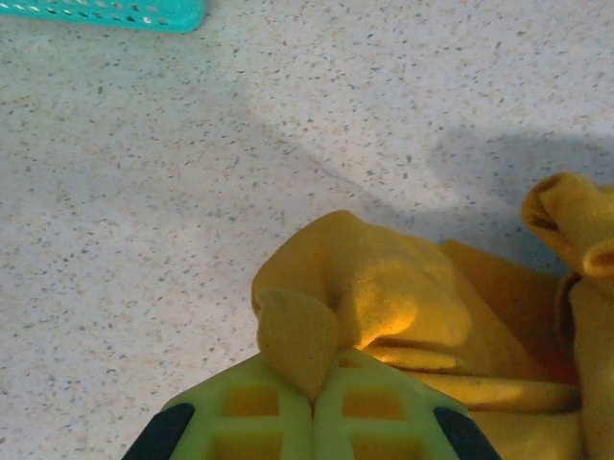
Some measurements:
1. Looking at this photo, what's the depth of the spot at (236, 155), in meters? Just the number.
0.239
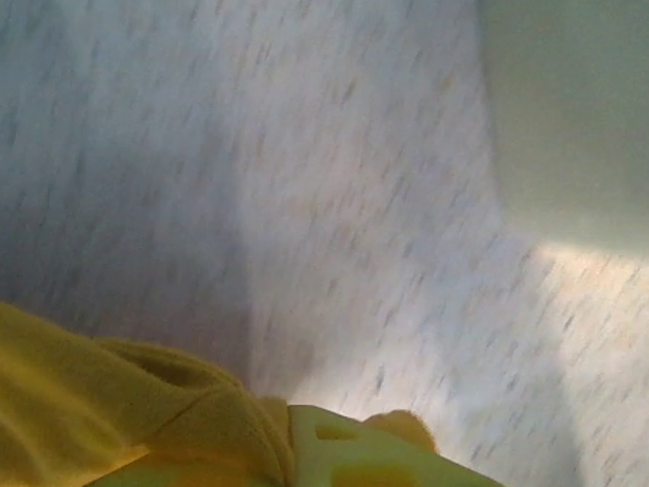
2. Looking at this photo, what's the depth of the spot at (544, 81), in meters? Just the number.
0.186
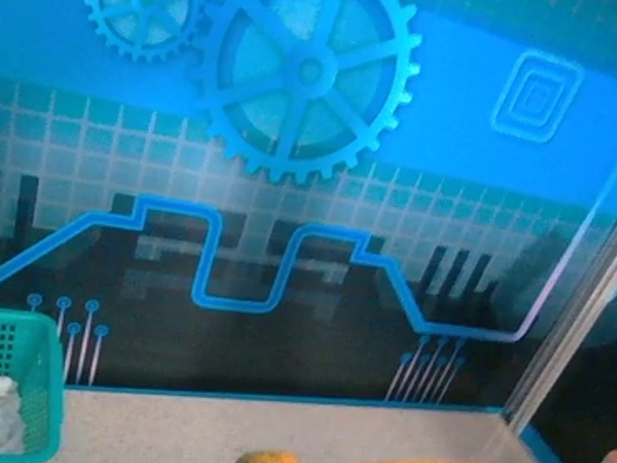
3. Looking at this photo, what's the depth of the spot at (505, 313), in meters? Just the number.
1.103
